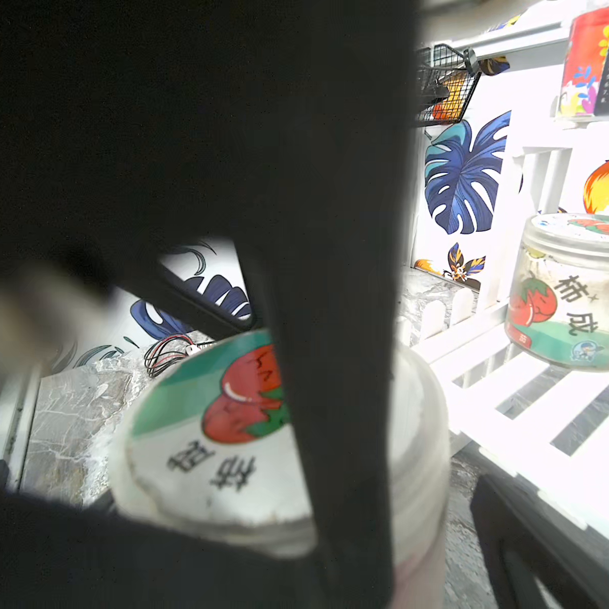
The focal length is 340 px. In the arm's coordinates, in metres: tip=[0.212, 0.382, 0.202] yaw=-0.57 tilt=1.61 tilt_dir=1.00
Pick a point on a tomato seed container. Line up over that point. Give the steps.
Tomato seed container: at (593, 263)
Where the gripper would land: (317, 600)
Offset right in the picture ≈ 0.176 m
Offset up in the picture ≈ 0.142 m
Picture right, in the arm's axes = (cos(yaw), sin(yaw)) = (cos(-0.57), sin(-0.57)) = (0.842, -0.540)
Picture up, in the arm's axes = (-sin(yaw), cos(yaw)) = (0.540, 0.842)
Move = offset right × picture right + offset up × picture up = 0.176 × (0.842, -0.540) + 0.142 × (0.540, 0.842) = (0.225, 0.025) m
Goal = tip + move = (0.212, 0.382) + (0.225, 0.025) = (0.437, 0.407) m
Length of the move = √(0.225² + 0.025²) = 0.226 m
Already lined up (within 0.02 m)? 0.226 ≥ 0.02, so no
